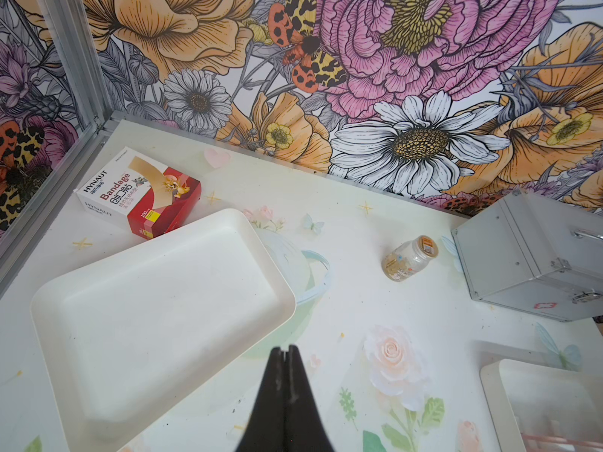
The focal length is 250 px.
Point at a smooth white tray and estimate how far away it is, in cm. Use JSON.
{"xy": [167, 313], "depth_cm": 34.3}
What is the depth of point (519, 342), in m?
0.500
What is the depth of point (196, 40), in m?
0.417
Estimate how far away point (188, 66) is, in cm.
45.0
